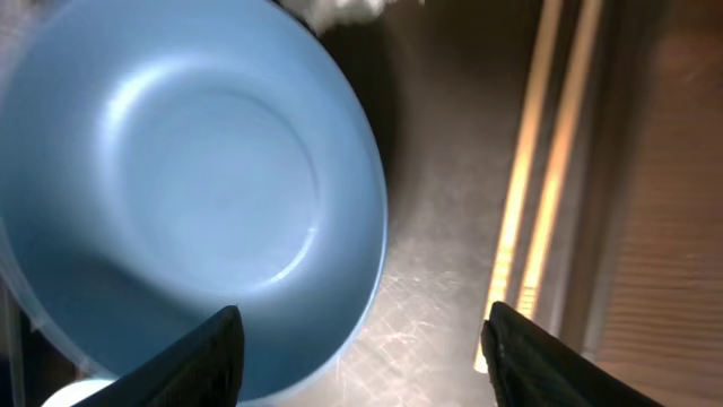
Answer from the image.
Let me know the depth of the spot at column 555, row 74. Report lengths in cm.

16.5 centimeters

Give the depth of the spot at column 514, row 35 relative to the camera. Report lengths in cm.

16.5 centimeters

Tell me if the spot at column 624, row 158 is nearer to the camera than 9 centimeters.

no

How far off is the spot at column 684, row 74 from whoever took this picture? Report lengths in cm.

15.8 centimeters

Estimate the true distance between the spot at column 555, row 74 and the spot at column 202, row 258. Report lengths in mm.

204 millimeters

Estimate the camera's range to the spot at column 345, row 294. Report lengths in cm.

16.9 centimeters

